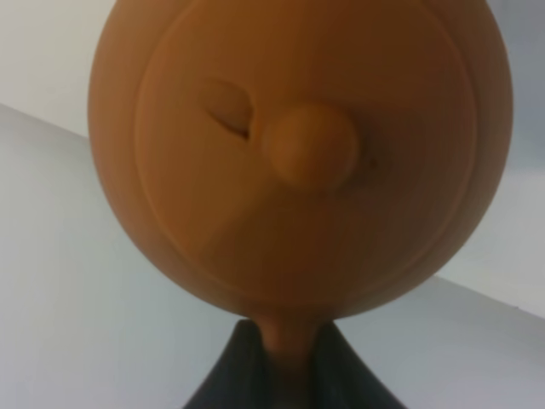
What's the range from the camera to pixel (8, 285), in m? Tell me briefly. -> The camera is 0.387 metres from pixel (8, 285).
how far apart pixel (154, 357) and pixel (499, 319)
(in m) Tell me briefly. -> Estimated: 0.236 metres.
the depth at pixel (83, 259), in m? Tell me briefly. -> Roughly 0.390 metres from the viewpoint.
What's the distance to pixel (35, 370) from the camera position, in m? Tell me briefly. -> That's 0.369 metres.
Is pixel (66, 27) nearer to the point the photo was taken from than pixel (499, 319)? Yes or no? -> Yes
